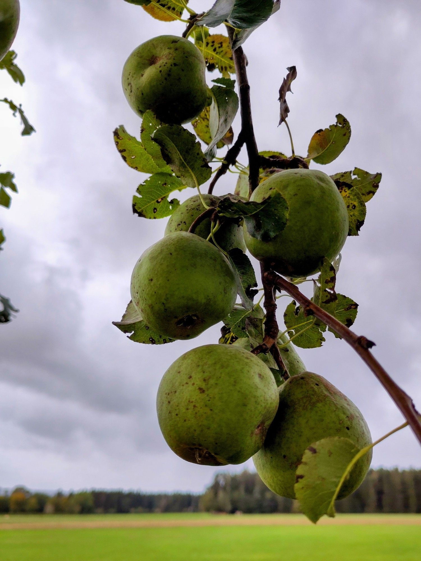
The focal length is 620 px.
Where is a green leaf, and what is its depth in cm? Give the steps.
Pixel: (322, 474)
Endpoints: (307, 517), (337, 436)
Size in pixels = sqrt((337 - 307)**2 + (517 - 436)**2) = 86 px
True size ~ 4.4 cm
Distance = focal length * true size / size in pixels = 620 * 4.4 / 86 = 31.7 cm
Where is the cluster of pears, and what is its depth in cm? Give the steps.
Pixel: (207, 291)
Endpoints: (170, 36), (281, 493)
Size in pixels = sqrt((281 - 170)**2 + (493 - 36)**2) = 470 px
True size ~ 29.2 cm
Distance = focal length * true size / size in pixels = 620 * 29.2 / 470 = 38.5 cm
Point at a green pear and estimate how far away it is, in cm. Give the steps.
Pixel: (307, 428)
Endpoints: (267, 486), (340, 392)
Size in pixels = sqrt((340 - 267)**2 + (486 - 392)**2) = 119 px
True size ~ 7.2 cm
Distance = focal length * true size / size in pixels = 620 * 7.2 / 119 = 37.5 cm
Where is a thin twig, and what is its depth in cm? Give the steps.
Pixel: (246, 114)
Endpoints: (231, 27), (253, 190)
Size in pixels = sqrt((253 - 231)**2 + (190 - 27)**2) = 164 px
True size ~ 12.4 cm
Distance = focal length * true size / size in pixels = 620 * 12.4 / 164 = 46.9 cm
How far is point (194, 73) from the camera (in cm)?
46.3
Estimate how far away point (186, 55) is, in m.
0.462
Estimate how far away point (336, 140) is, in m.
0.480
